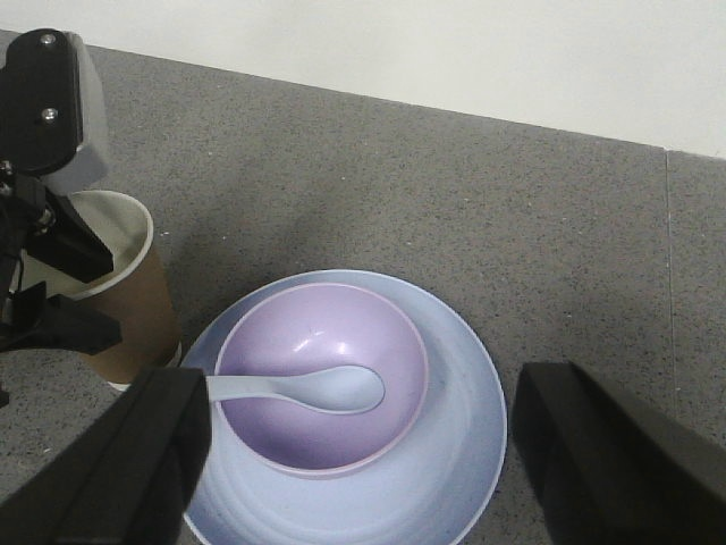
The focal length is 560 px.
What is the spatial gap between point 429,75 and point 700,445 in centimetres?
57.9

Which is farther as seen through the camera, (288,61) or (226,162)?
(288,61)

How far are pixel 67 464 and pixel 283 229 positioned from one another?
1.438ft

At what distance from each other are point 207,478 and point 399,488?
0.394 ft

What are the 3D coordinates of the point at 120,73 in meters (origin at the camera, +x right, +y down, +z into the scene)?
(-0.302, -0.223, 0.692)

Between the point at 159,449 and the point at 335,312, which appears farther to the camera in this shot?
the point at 335,312

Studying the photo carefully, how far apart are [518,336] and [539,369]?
34.0 centimetres

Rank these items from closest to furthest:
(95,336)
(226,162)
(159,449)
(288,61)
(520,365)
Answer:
(159,449) < (95,336) < (520,365) < (226,162) < (288,61)

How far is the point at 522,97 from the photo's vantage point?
1.958 feet

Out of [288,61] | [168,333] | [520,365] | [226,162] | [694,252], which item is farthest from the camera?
[288,61]

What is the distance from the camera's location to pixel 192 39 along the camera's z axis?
683 mm

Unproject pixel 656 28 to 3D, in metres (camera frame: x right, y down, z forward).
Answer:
(0.260, -0.203, 0.508)

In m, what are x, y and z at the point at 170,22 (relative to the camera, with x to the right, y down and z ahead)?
(-0.234, -0.278, 0.675)

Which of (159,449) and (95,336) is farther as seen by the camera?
(95,336)

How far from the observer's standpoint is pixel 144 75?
0.69m

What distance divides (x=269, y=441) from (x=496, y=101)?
433mm

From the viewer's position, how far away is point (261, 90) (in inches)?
26.26

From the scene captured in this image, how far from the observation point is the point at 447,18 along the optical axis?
56.4cm

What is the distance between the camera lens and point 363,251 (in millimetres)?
494

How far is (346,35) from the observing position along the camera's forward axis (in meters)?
0.61

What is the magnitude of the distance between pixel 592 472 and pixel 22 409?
0.42 meters

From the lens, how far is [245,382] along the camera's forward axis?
0.34m

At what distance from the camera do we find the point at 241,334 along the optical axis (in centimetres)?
37.3
